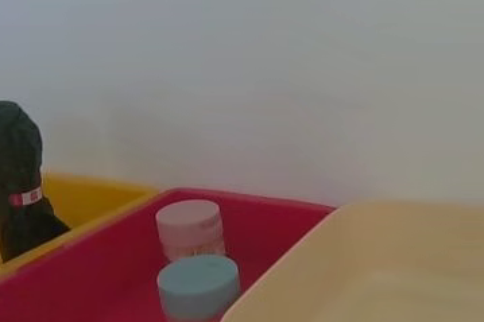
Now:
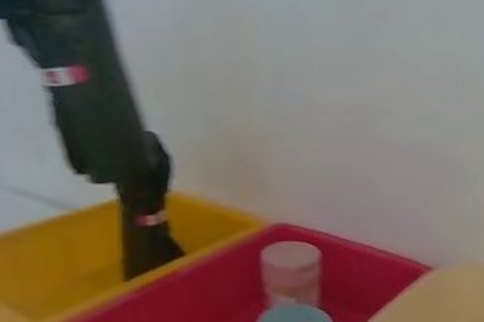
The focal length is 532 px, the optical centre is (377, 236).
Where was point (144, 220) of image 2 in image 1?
[19, 199]
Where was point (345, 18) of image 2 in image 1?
out of view
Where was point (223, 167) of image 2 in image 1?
[101, 136]
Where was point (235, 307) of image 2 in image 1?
[136, 279]
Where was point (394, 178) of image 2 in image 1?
[285, 123]
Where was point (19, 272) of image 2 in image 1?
out of view
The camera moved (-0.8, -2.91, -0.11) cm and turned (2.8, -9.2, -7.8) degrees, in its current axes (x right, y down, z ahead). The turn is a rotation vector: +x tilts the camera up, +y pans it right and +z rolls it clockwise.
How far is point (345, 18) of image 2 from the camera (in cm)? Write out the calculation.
Same point in image 1: out of view, so can't triangulate
Depth: about 44.9 cm
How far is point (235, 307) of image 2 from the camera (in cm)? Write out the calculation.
Same point in image 1: (136, 279)
Lens distortion: small
Corrected for the turn = (136, 279) rotated by (-2.8, 9.2, 7.8) degrees = (227, 276)
Disparity in y = 276 - 307 = -31 px
Pixels from centre = 276 - 236 = 40 px
Depth = (focal length * move down - pixels from centre * move ahead) / disparity = (532 * (-2.91) - 40 * (-0.11)) / (-31) = (-1548.12 - (-4.4)) / (-31) = -1543.72 / (-31) = 49.8 cm
